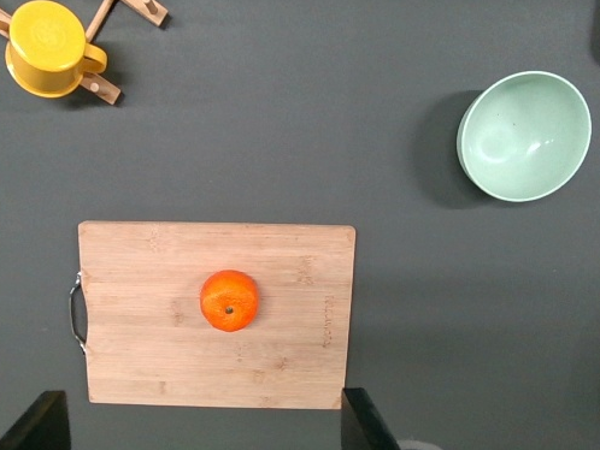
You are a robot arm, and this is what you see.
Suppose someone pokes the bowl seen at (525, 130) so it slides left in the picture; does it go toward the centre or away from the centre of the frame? Toward the centre.
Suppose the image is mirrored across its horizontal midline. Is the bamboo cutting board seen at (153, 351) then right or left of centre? Left.
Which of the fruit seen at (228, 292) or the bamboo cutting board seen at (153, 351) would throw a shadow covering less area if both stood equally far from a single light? The fruit.
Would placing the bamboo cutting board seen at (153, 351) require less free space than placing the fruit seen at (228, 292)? No.
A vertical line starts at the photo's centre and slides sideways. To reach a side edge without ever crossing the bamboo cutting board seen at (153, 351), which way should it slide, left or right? Right.
